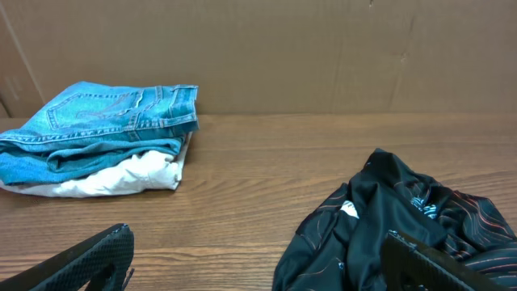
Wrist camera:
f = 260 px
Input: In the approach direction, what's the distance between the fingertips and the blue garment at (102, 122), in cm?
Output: 29.4 cm forward.
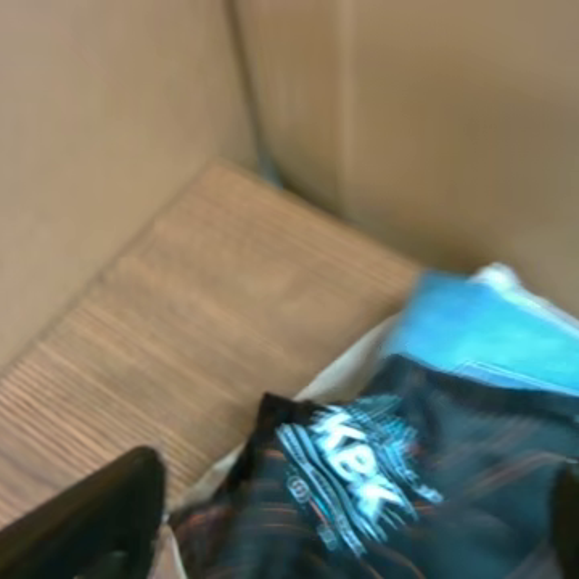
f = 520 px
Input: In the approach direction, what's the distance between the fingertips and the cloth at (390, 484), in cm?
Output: 10.9 cm forward.
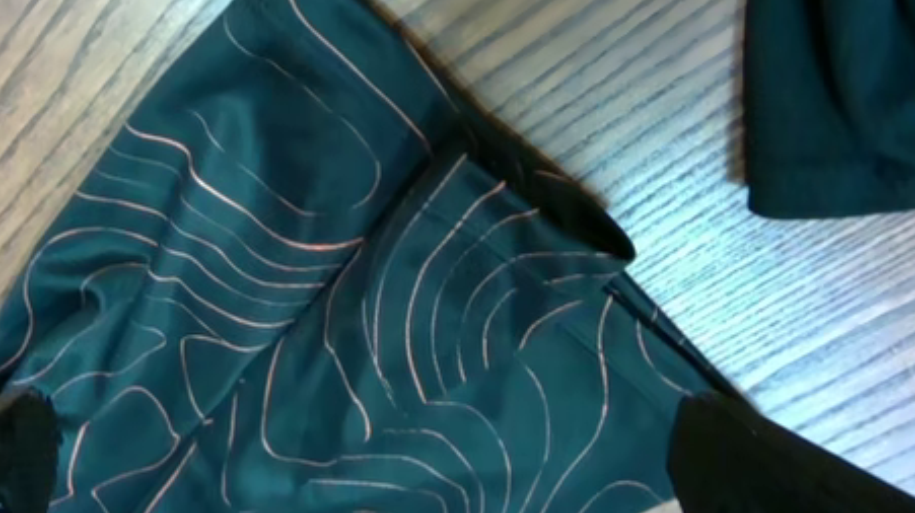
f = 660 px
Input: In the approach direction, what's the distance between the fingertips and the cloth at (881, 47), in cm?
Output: 7.7 cm forward.
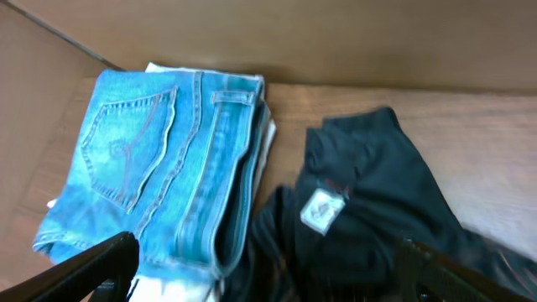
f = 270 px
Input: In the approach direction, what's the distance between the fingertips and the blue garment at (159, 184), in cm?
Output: 15.5 cm forward.
